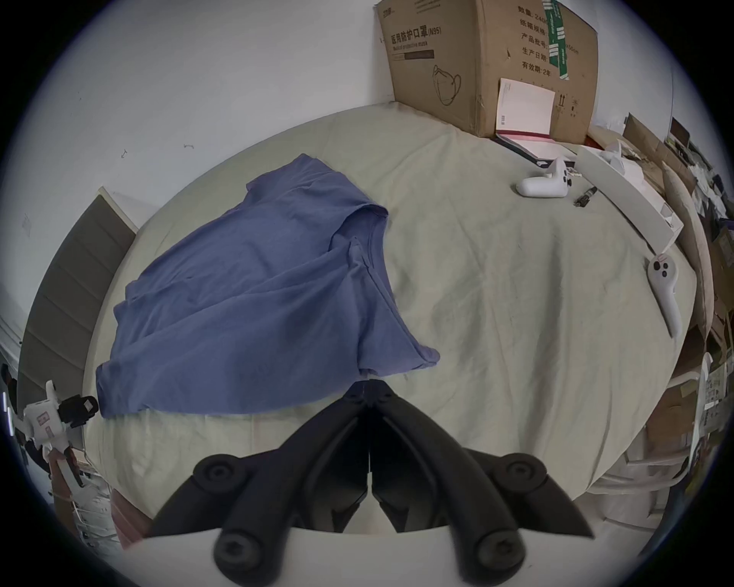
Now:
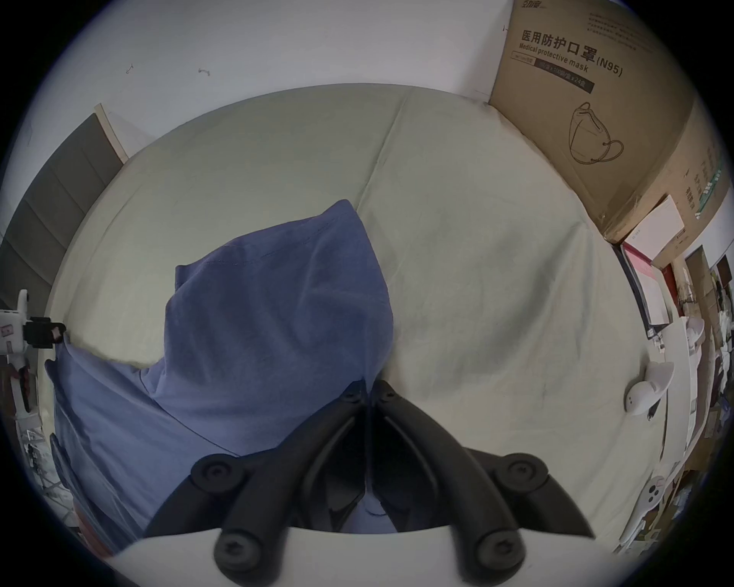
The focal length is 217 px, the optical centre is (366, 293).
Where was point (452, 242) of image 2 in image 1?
[352, 167]
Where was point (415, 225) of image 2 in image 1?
[336, 169]
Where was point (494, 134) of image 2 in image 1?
[388, 119]
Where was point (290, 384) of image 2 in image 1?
[293, 217]
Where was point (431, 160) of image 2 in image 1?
[344, 147]
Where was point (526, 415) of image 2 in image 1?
[401, 197]
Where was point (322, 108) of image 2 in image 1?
[283, 147]
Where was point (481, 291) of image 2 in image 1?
[366, 174]
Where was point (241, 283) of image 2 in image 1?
[268, 205]
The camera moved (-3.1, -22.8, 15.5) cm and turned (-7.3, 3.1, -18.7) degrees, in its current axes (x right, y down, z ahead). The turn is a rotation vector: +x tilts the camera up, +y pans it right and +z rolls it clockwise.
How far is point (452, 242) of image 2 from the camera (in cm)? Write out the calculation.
Match in image 1: (352, 167)
Lens distortion: too large to triangulate
Depth by eye ≈ 16.5 cm
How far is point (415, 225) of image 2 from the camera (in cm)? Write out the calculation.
Match in image 1: (336, 169)
Lens distortion: too large to triangulate
Depth by eye ≈ 17.1 cm
